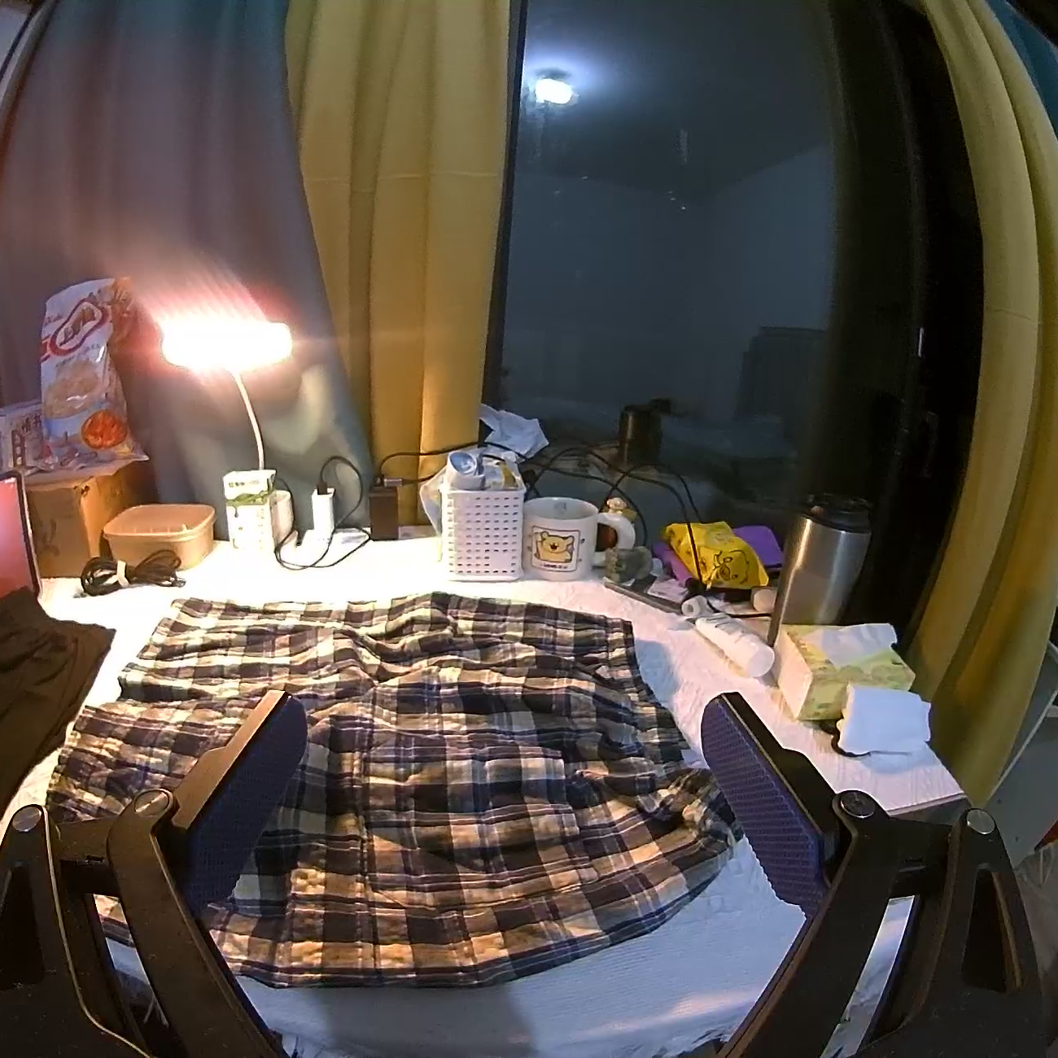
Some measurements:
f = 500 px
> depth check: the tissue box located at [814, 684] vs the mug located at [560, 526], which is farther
The mug.
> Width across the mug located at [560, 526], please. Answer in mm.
88mm.
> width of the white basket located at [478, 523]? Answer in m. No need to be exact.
0.09m.
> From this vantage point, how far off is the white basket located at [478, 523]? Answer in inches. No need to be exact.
23in.
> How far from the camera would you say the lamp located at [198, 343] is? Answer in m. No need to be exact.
0.45m.
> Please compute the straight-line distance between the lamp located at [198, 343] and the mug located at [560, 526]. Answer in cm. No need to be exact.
48cm.
